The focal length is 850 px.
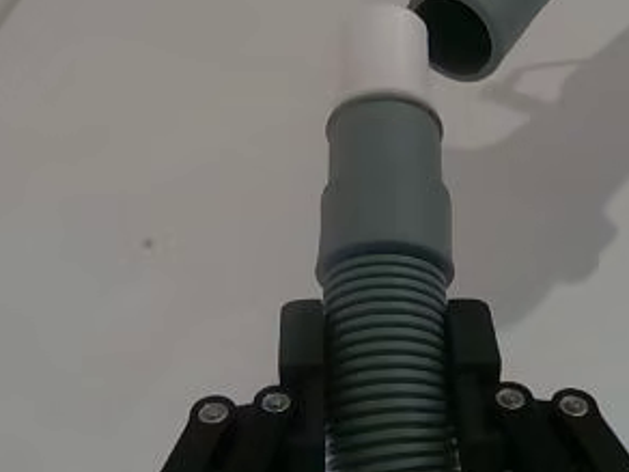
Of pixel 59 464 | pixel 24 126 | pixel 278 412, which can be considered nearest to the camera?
pixel 278 412

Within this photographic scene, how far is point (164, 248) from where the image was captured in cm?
37.0

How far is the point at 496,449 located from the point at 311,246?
0.228m

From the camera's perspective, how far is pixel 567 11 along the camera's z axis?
17.10 inches

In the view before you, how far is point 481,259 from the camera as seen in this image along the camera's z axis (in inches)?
13.58

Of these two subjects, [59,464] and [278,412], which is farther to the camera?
[59,464]

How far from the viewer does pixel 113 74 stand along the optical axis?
0.459 m

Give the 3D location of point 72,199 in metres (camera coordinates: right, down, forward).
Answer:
(-0.111, -0.017, 0.396)

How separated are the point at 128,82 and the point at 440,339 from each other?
0.336m

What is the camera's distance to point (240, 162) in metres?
0.403

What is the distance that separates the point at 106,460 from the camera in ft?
0.999

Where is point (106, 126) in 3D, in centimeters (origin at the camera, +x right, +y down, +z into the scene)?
(-10.4, -5.5, 43.0)

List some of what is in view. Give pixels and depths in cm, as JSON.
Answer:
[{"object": "ribbed hose", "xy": [386, 380], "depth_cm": 15.0}]

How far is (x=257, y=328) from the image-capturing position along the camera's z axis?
1.103 ft

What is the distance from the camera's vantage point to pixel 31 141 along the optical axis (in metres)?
0.427

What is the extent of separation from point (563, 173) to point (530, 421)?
0.248 m

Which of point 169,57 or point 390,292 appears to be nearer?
point 390,292

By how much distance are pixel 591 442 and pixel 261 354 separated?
0.203 metres
